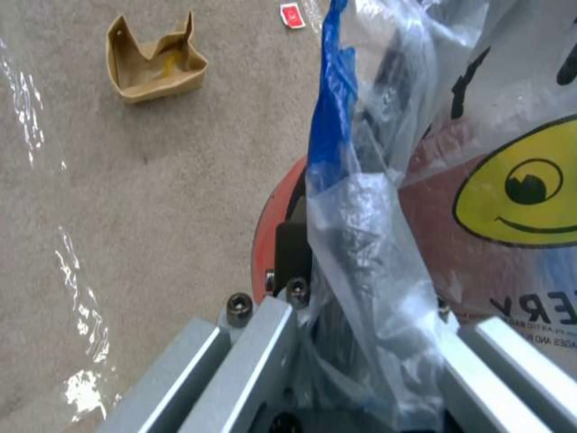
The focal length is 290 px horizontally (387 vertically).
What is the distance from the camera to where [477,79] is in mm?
118

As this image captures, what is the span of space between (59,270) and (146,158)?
6.53 inches

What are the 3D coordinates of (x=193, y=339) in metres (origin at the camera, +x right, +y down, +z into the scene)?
(-0.024, 0.024, 0.075)

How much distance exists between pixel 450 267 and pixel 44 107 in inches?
21.25

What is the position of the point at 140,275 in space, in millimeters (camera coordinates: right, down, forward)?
(-215, 67, 427)

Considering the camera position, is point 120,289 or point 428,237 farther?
point 120,289

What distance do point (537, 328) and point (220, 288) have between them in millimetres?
393

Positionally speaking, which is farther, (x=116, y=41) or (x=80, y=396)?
(x=116, y=41)

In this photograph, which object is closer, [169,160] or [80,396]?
[80,396]

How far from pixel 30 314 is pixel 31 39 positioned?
307 mm

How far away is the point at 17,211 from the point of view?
0.39m

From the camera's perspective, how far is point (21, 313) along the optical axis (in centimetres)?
37.0

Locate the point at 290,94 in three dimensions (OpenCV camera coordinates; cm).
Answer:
(0.5, -18.1, 58.8)

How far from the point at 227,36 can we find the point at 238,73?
0.06 m

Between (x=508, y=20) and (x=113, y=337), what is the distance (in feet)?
1.54

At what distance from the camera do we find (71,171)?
0.42 metres

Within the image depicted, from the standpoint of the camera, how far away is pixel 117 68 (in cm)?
43.5

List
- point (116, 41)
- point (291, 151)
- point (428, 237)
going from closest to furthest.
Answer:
point (428, 237)
point (116, 41)
point (291, 151)

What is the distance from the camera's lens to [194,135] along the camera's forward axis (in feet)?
1.64

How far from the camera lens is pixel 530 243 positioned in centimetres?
14.2

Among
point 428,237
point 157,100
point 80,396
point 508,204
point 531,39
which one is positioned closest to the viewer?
point 531,39

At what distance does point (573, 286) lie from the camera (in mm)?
138

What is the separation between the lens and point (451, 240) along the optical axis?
15.9 cm
